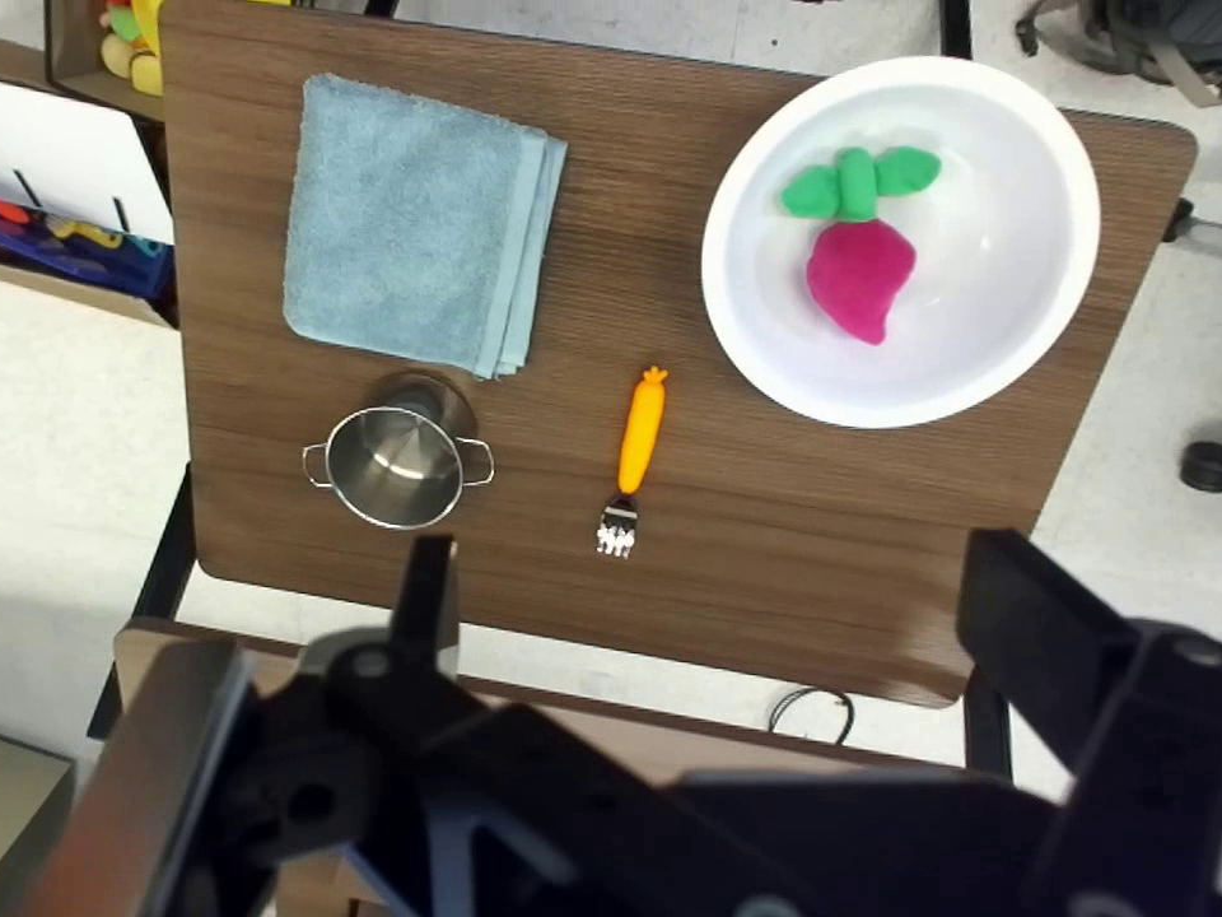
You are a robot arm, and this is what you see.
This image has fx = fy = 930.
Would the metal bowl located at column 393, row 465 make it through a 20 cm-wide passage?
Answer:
yes
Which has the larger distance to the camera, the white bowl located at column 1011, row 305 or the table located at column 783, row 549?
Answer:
the table
